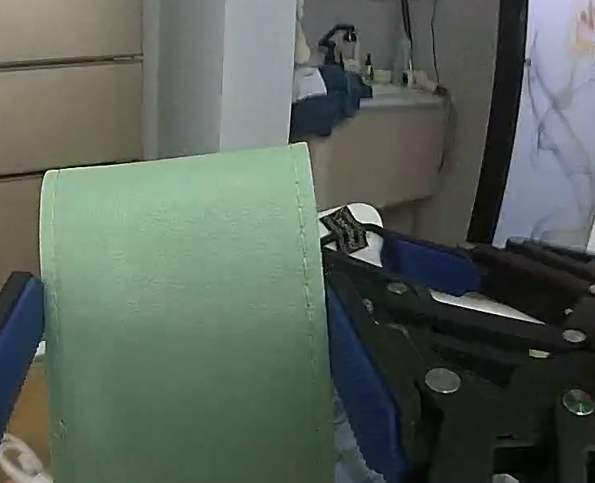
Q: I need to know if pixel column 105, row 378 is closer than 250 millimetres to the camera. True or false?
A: true
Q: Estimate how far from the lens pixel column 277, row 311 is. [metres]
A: 0.116 metres
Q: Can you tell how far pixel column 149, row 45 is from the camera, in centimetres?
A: 156.7 centimetres
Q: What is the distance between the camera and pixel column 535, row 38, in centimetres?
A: 175.9 centimetres
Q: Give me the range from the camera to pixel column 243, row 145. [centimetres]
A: 141.9 centimetres
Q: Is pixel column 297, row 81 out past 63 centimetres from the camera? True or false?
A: true
